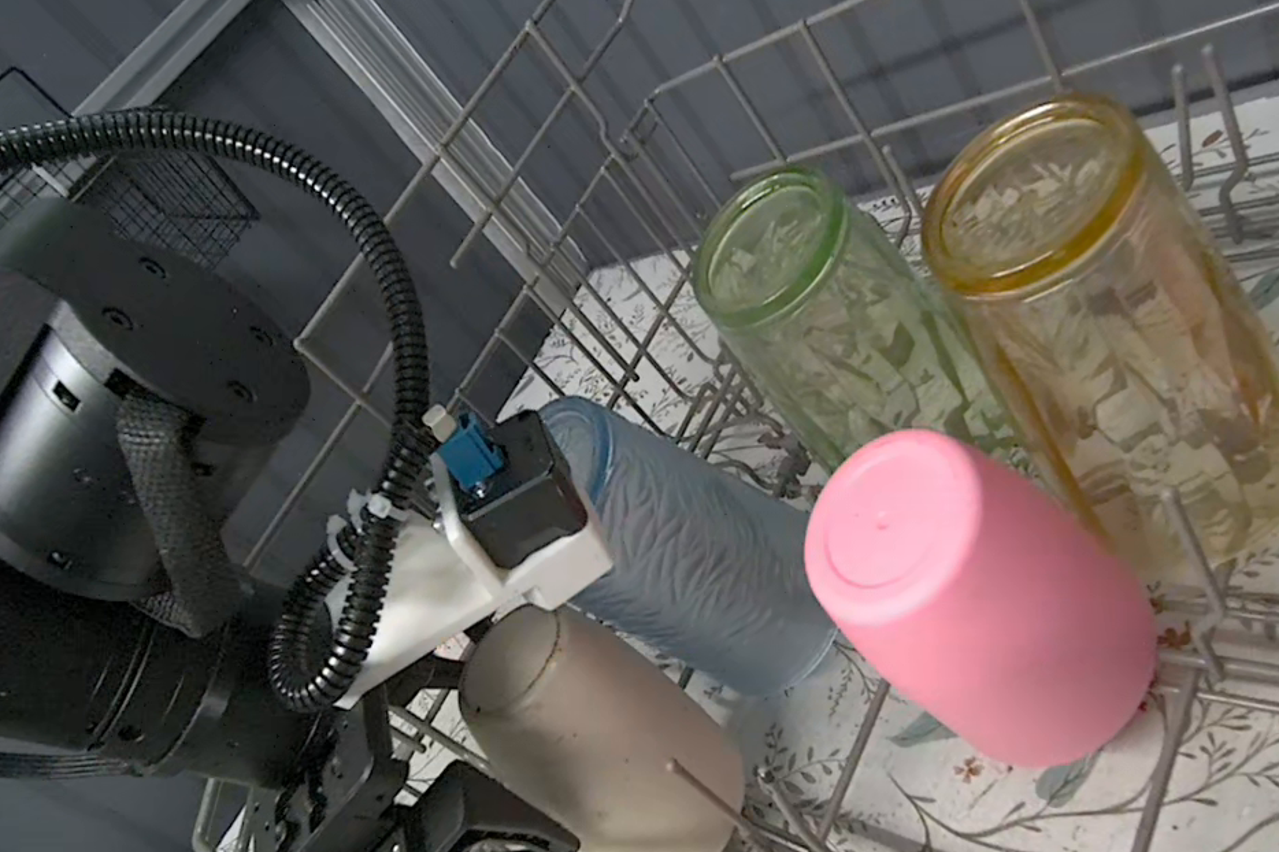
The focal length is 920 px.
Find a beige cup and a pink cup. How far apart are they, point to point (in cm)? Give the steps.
Beige cup: at (578, 721), depth ≈ 32.3 cm
Pink cup: at (971, 589), depth ≈ 24.9 cm
Offset across the image ≈ 12.3 cm
Depth offset = 32.3 − 24.9 = 7.4 cm
Total distance = √(offset across the image² + depth offset²) = √(12.3² + 7.4²) = 14.4 cm
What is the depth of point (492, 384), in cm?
96.0
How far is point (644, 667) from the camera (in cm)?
35.0
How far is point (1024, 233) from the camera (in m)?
0.244
